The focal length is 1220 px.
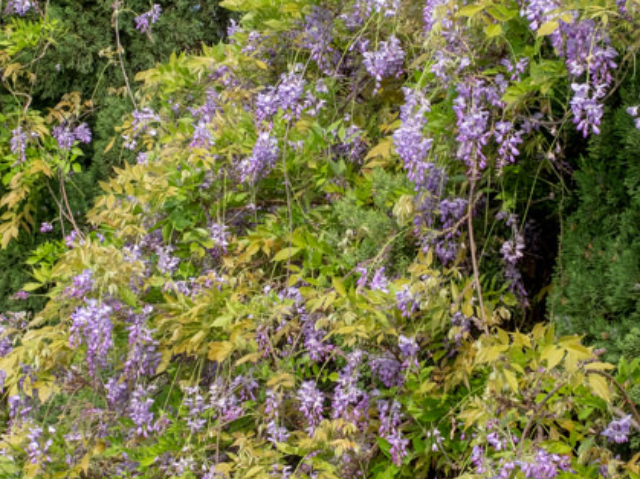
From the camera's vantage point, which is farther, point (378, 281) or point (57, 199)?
point (57, 199)

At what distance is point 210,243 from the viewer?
4048 mm

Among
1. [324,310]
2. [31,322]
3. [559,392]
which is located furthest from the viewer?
[31,322]

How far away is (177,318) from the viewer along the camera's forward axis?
393cm

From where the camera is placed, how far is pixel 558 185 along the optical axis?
328cm

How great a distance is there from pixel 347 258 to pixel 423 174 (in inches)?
17.0

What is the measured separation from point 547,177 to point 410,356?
24.3 inches

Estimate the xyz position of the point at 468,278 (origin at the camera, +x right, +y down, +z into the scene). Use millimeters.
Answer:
(410, 108, 3356)

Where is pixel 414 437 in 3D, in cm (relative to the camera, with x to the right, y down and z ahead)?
(26, 54, 330)

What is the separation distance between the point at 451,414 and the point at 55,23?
3146 mm

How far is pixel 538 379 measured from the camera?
288cm

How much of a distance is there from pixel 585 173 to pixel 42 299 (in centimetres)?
343

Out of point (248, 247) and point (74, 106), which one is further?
point (74, 106)

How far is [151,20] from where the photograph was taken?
18.6ft

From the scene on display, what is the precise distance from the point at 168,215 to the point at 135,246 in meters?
0.16

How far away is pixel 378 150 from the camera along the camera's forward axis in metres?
3.60

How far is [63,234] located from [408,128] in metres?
2.71

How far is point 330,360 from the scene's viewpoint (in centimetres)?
364

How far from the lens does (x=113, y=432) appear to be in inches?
168

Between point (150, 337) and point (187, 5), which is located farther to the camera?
point (187, 5)

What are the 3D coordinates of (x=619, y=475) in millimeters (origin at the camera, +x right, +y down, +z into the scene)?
(696, 548, 2801)

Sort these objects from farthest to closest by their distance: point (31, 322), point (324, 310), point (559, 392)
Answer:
point (31, 322)
point (324, 310)
point (559, 392)

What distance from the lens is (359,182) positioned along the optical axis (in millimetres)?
3742
